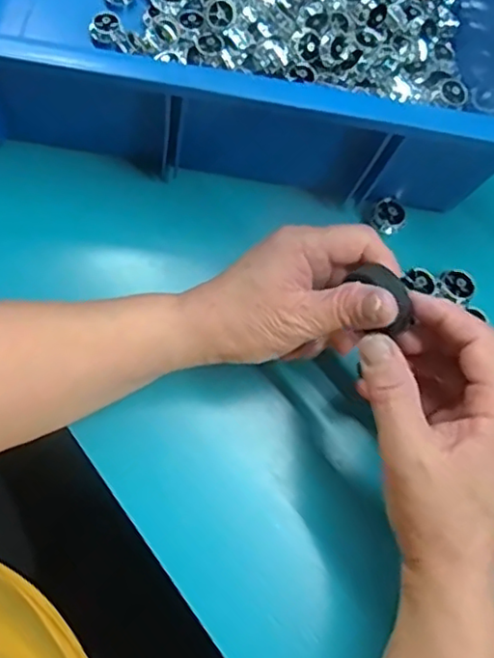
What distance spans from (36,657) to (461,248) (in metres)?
0.480

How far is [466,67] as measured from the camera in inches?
19.79

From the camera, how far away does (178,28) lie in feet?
1.490

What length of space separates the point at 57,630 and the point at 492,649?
0.313 meters

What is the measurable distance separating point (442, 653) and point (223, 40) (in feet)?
1.313

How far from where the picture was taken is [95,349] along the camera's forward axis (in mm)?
330

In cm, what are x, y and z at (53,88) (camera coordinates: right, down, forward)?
(-11.6, -14.5, 35.3)

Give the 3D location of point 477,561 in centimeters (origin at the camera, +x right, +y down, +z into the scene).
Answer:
(9.8, 9.8, 30.9)

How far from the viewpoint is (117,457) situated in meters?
0.375

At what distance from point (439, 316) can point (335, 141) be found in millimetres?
123

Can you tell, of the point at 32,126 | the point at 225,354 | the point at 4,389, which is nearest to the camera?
the point at 4,389

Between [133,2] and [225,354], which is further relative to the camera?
[133,2]

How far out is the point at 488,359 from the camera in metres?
0.320

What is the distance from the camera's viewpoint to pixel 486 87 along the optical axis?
0.490 meters

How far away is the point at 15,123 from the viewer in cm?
39.4

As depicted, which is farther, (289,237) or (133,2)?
(133,2)

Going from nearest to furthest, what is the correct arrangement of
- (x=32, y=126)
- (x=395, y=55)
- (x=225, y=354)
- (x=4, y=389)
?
(x=4, y=389), (x=225, y=354), (x=32, y=126), (x=395, y=55)

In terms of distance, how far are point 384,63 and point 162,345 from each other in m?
0.276

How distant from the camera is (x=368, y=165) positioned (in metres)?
0.394

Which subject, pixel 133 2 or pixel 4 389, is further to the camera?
pixel 133 2

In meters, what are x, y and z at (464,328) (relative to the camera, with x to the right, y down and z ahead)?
(0.104, -0.003, 0.328)

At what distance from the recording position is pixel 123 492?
371mm

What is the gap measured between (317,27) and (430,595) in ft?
1.203
